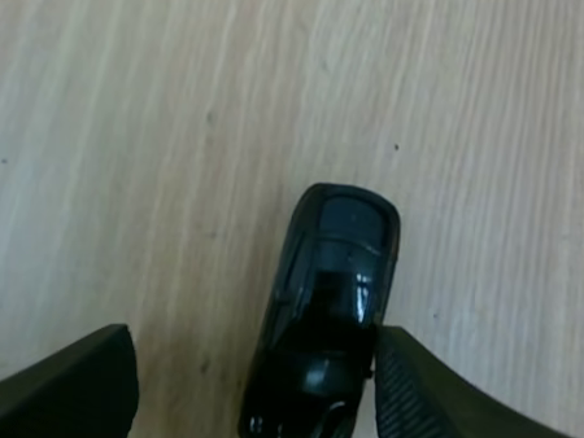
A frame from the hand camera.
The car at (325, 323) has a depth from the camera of 0.114 m.
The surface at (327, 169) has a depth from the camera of 0.138 m.
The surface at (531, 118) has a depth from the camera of 0.146 m.
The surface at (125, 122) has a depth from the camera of 0.134 m.
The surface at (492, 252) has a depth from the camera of 0.140 m.
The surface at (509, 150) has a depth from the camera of 0.144 m.
